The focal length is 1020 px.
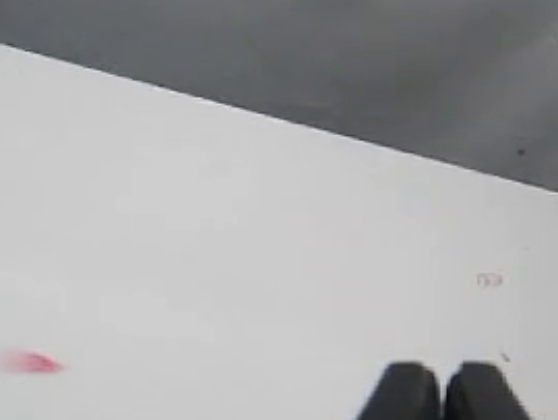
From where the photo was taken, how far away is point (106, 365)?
1.561 feet

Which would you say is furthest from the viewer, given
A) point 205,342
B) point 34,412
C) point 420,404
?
point 205,342

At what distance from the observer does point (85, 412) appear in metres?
0.449

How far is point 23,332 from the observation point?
0.488m

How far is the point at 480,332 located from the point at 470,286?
42mm

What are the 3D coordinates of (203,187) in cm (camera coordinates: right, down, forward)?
(-4.4, -1.4, 61.6)

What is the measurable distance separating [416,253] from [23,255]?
211 mm

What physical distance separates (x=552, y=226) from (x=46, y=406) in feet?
1.112

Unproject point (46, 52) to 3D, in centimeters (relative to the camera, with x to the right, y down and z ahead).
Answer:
(-22.3, -15.3, 104.2)

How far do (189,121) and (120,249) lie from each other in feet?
0.507

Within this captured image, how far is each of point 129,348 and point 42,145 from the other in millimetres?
190

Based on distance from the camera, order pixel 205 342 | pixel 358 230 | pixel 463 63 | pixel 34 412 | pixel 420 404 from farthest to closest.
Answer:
pixel 463 63 > pixel 358 230 > pixel 205 342 > pixel 34 412 > pixel 420 404

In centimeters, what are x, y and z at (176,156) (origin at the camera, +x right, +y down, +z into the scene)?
(-6.2, -3.3, 64.2)

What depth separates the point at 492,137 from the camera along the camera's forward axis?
38.59 inches

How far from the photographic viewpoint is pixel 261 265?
0.557 m

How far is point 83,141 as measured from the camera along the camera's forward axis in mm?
643

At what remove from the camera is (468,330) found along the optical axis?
1.744 feet

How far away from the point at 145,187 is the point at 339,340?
0.535 feet

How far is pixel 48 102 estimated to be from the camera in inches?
26.65

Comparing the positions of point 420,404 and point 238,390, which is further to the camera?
point 238,390

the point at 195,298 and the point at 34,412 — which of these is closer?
the point at 34,412

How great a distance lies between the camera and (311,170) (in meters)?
0.651

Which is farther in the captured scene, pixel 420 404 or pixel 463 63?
pixel 463 63
